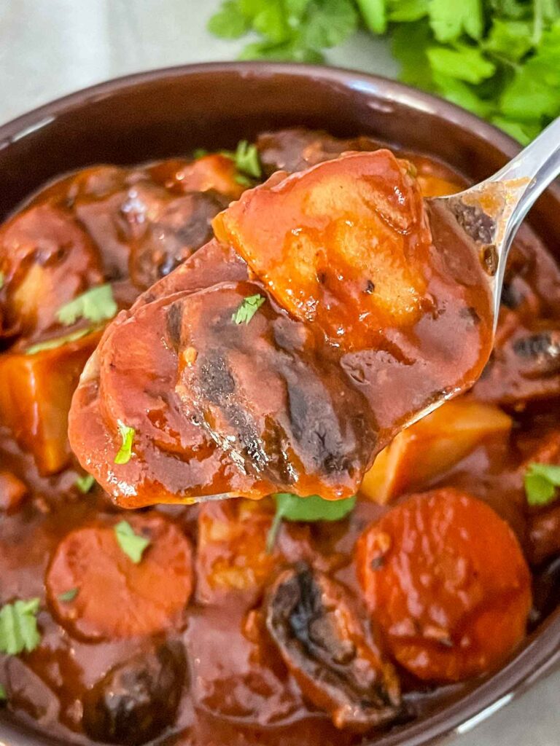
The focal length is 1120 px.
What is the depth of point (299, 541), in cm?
20.3
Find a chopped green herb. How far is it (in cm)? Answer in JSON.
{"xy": [306, 511], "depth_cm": 20.4}
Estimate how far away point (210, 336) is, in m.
0.16
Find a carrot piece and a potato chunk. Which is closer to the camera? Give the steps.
Carrot piece: at (445, 584), depth ≈ 19.6 cm
Potato chunk: at (337, 244), depth ≈ 16.6 cm
Comparison: 16.6 < 19.6
Closer: potato chunk
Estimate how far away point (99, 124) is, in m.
0.23
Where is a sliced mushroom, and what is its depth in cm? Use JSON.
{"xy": [330, 651], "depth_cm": 19.6}
